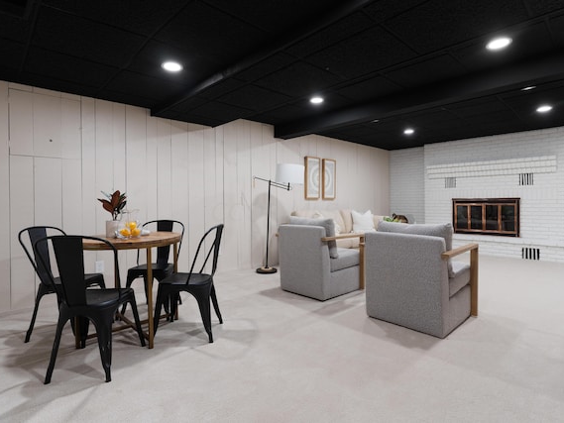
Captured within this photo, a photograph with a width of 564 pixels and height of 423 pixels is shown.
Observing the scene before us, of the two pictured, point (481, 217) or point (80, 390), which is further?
point (481, 217)

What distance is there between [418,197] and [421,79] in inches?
186

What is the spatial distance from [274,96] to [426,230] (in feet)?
7.25

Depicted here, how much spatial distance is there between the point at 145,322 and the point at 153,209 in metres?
1.77

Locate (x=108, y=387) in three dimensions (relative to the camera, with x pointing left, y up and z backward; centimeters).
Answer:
(101, -103, -189)

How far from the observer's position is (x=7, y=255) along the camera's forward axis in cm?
321

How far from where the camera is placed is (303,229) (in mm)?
3633

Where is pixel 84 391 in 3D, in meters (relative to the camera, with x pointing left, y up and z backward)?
(1.13, -1.03, -1.85)

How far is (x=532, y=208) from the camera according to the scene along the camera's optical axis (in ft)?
19.7

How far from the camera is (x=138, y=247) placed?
7.70 ft

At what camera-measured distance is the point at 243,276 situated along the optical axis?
466 cm

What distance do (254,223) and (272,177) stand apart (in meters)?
0.85

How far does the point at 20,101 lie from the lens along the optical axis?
128 inches

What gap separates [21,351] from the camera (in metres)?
2.35

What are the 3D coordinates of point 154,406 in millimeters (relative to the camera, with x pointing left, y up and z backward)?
(676, -1032, -1717)

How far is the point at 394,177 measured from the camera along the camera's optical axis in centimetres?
811

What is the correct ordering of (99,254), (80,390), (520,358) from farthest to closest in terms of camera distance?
1. (99,254)
2. (520,358)
3. (80,390)

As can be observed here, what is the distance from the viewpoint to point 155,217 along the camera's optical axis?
13.8 feet

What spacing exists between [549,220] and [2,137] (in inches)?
314

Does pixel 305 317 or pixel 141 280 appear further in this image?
pixel 141 280

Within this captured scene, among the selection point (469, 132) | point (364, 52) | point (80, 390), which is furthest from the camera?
point (469, 132)

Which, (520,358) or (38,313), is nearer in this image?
(520,358)

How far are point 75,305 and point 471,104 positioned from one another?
16.0 feet
